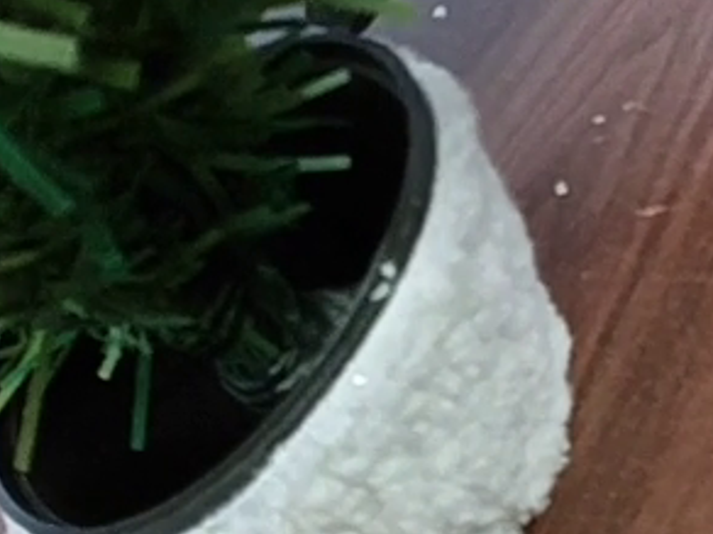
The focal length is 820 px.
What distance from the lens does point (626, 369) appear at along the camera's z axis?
0.148 meters

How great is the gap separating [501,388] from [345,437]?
0.030 metres

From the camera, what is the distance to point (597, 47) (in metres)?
0.209

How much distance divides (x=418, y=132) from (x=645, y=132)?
0.089 metres

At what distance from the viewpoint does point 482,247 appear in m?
0.112

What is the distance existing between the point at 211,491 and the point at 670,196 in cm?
11.7

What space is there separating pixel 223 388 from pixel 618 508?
7.2 cm

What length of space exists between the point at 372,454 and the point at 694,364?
7.1 cm

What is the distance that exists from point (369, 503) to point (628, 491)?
0.179 ft

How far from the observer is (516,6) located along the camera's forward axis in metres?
0.241

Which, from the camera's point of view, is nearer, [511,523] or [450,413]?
[450,413]

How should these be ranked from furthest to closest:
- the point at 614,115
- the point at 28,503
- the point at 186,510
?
the point at 614,115
the point at 28,503
the point at 186,510

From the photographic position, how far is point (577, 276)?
6.63 inches

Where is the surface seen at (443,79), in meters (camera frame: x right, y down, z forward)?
(0.013, -0.029, 0.123)

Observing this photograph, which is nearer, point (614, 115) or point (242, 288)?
point (242, 288)

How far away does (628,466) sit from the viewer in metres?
0.137

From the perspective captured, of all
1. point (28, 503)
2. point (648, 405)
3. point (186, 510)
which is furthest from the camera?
point (648, 405)

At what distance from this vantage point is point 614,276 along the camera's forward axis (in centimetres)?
16.3

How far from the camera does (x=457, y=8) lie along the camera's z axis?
25.9 centimetres

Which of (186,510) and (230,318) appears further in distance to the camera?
(230,318)

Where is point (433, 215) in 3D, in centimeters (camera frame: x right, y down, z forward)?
(1.0, -0.7, 10.5)

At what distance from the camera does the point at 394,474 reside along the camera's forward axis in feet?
0.340

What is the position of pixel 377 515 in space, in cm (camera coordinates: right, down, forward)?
(0.2, 3.3, 10.7)
